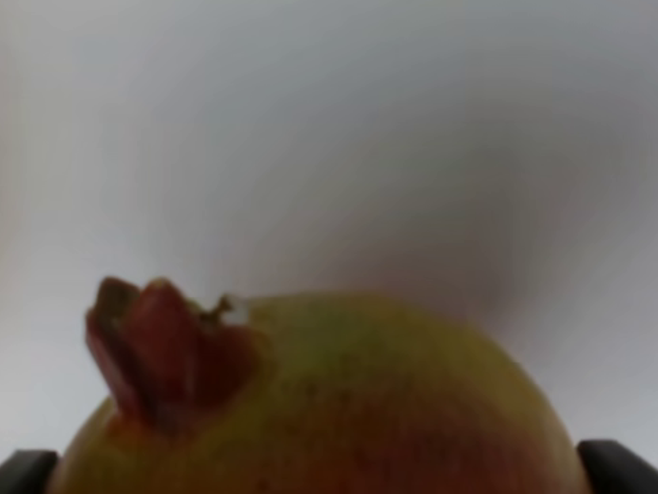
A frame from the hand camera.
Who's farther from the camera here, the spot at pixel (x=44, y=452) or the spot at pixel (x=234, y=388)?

The spot at pixel (x=44, y=452).

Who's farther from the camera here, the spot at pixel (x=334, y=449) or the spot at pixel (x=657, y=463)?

The spot at pixel (x=657, y=463).

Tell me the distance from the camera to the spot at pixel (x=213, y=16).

13.9cm.

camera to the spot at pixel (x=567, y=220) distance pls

15.3cm.

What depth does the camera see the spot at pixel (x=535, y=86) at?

14.0cm.

